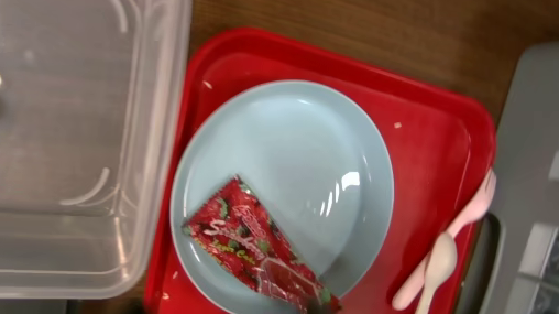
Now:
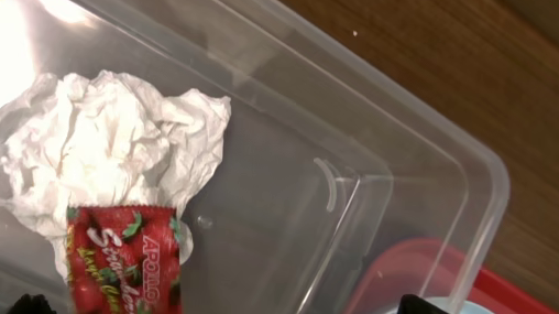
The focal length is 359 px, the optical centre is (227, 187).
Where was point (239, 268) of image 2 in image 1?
[51, 117]
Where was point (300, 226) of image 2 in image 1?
[102, 56]
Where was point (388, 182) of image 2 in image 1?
out of view
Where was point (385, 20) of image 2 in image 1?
out of view
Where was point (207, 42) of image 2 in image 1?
out of view
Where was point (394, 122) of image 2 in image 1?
out of view
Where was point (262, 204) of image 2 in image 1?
[48, 43]
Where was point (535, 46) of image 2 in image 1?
out of view
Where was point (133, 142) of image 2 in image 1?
out of view
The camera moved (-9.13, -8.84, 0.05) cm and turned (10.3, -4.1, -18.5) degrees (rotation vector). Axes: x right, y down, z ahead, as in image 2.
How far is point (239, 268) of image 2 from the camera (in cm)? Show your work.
Match in image 1: (51, 117)
Lens distortion: small
With the camera's turn undone = (51, 117) rotated by (-10.3, 4.1, 18.5) degrees = (105, 138)
Shift in x = 105 - 239 = -134 px
Pixels from centre = 105 - 227 = -122 px
Depth = (focal length × move right - pixels from centre × move ahead) / shift = (359 × (-9.13) - (-122) × 0.05) / (-134) = (-3277.67 - (-6.1)) / (-134) = -3271.57 / (-134) = 24.4 cm
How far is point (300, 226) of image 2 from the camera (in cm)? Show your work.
Match in image 1: (102, 56)
Lens distortion: small
With the camera's turn undone = (102, 56) rotated by (-10.3, 4.1, 18.5) degrees = (170, 100)
Shift in x = 170 - 300 = -130 px
Pixels from centre = 170 - 227 = -57 px
Depth = (focal length × move right - pixels from centre × move ahead) / shift = (359 × (-9.13) - (-57) × 0.05) / (-130) = (-3277.67 - (-2.85)) / (-130) = -3274.82 / (-130) = 25.2 cm
